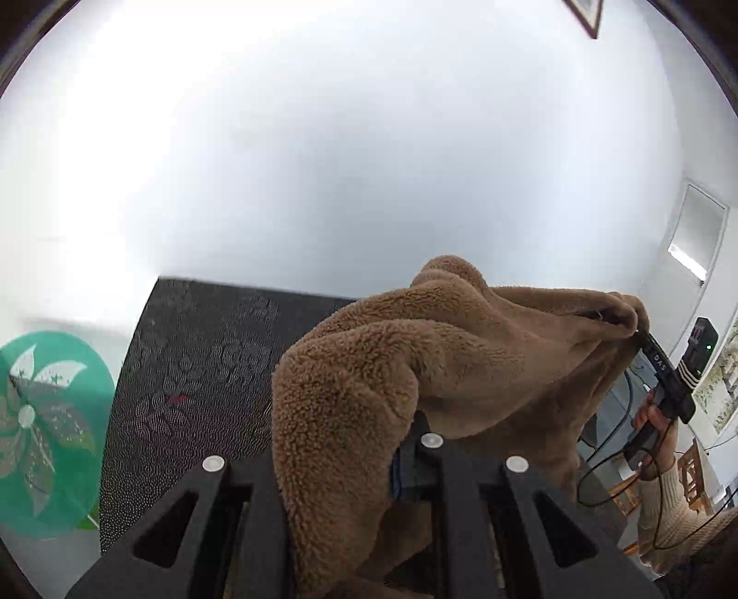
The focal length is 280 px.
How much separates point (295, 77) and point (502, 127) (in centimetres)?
47.3

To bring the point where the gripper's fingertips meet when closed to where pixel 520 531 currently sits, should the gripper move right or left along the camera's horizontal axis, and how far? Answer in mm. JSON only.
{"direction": "right", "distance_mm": 37}

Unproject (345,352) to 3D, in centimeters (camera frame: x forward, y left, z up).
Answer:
(8.4, 0.5, -1.1)

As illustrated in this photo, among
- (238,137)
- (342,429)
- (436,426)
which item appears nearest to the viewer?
(342,429)

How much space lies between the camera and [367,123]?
479 mm

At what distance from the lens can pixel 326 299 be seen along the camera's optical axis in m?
0.624

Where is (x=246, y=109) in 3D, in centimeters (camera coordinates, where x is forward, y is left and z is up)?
(40.5, 21.8, 38.7)

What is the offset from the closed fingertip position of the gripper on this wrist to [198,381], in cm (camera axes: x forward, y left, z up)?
(18.8, 21.1, -5.1)

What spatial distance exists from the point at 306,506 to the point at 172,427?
28.4cm

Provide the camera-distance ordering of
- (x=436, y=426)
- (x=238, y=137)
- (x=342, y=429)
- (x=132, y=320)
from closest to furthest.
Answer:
(x=342, y=429) < (x=436, y=426) < (x=238, y=137) < (x=132, y=320)

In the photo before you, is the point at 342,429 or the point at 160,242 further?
the point at 160,242

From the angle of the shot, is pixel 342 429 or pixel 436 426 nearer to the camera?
pixel 342 429

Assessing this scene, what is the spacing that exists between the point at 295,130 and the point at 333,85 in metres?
0.120

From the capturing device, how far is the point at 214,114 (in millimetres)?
387

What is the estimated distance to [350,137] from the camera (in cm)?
48.9

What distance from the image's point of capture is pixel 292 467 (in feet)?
0.220

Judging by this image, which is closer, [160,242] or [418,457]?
[418,457]

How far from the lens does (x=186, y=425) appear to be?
260mm

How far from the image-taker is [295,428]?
7.3 centimetres

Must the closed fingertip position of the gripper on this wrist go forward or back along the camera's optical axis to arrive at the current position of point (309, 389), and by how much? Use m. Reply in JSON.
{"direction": "back", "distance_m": 0.053}

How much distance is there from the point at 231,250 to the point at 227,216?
2.91 inches

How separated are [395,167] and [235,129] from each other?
0.339 metres

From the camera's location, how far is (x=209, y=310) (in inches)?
17.32

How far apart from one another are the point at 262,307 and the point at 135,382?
280 millimetres

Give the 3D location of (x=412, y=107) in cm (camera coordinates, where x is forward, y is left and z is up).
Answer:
(47.3, -10.3, 43.1)

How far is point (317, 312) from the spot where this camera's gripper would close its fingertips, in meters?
0.445

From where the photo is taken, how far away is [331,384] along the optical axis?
78 mm
